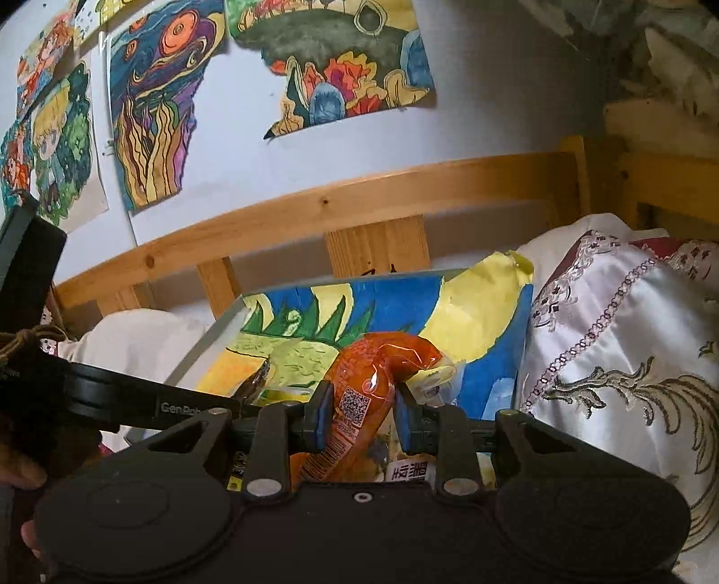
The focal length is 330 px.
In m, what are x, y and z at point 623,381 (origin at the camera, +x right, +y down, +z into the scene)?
(0.145, 0.040, 0.143)

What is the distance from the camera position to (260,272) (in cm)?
43.6

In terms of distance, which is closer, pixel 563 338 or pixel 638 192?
pixel 563 338

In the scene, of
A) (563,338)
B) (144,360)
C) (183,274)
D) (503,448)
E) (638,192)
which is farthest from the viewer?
(183,274)

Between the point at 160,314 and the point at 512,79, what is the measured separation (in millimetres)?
610

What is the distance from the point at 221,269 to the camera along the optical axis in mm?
422

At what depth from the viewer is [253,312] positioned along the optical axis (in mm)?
430

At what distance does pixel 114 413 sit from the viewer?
0.327 ft

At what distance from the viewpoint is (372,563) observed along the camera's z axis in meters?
0.038

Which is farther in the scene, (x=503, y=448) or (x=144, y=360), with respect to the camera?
(x=144, y=360)

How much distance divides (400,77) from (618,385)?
42.3 cm

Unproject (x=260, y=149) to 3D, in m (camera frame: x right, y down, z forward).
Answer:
(-0.145, -0.226, 0.419)

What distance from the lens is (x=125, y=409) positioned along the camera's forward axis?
10.3cm

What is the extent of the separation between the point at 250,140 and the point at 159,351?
329 millimetres

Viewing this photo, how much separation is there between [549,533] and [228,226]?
0.435 meters

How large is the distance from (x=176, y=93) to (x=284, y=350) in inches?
17.14

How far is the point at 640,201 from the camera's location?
0.872 feet

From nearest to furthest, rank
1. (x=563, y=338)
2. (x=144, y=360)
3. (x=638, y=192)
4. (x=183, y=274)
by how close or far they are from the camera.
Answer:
(x=563, y=338)
(x=638, y=192)
(x=144, y=360)
(x=183, y=274)

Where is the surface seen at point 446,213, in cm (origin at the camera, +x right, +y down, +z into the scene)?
(9.8, -11.3, 37.8)

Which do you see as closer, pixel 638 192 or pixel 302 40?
pixel 638 192

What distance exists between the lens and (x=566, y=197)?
0.341m

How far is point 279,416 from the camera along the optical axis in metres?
0.086
